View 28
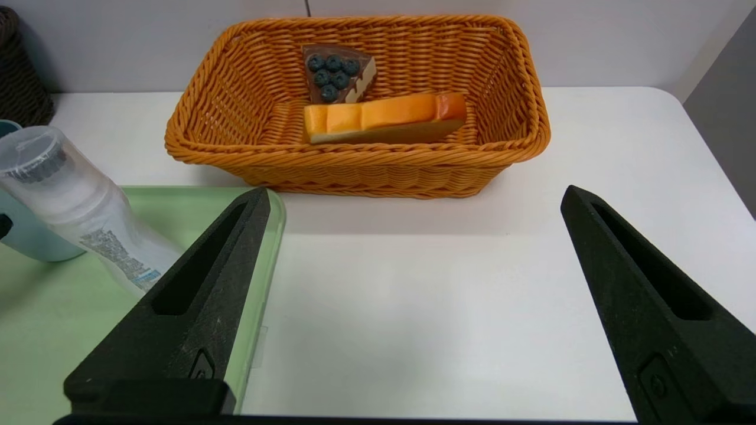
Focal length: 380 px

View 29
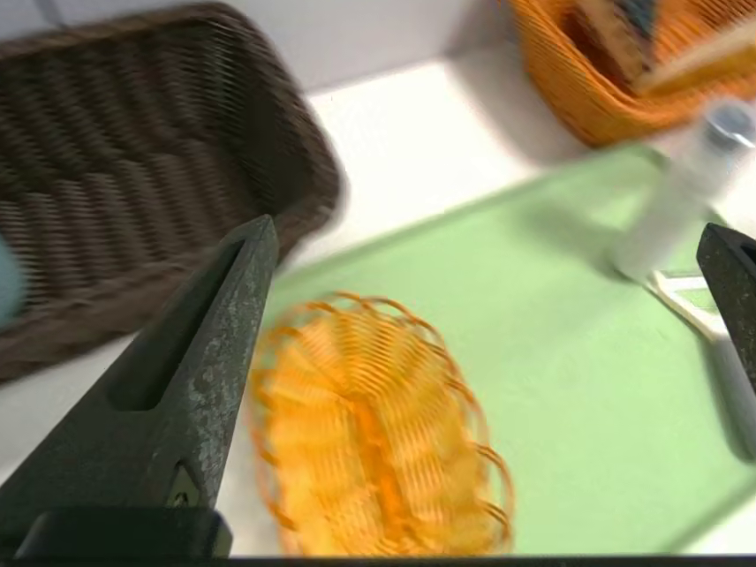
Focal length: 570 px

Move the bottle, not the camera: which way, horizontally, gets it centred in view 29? left
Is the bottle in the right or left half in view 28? left
